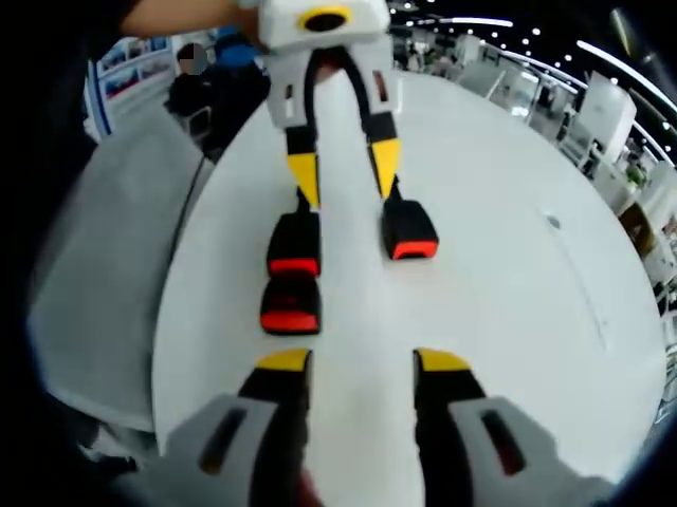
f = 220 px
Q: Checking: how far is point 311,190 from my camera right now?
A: Close to 16.6 centimeters.
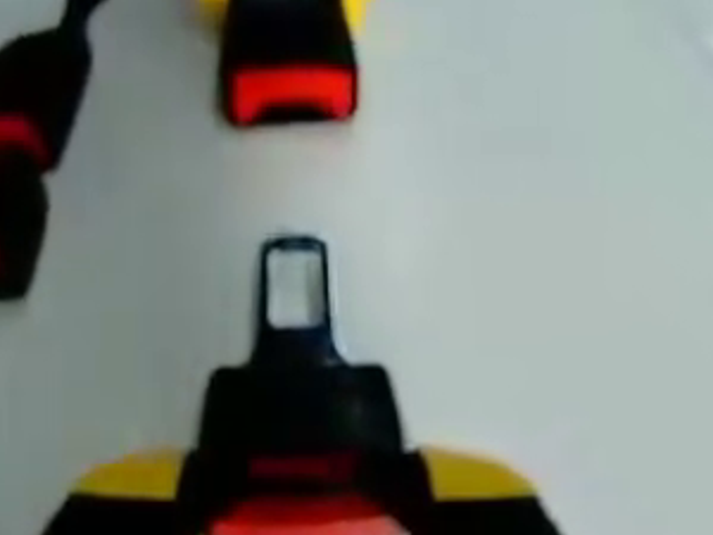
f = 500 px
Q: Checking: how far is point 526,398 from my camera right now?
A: Close to 15.3 centimeters.
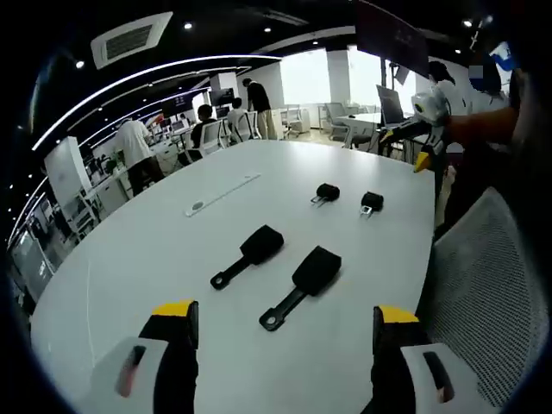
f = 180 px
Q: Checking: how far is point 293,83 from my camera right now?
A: Close to 377.5 centimeters.
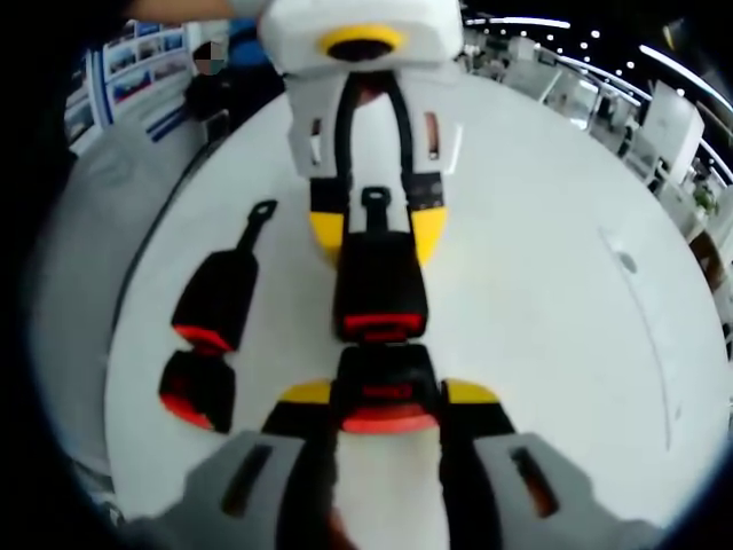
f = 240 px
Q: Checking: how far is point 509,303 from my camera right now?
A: Close to 16.9 centimeters.
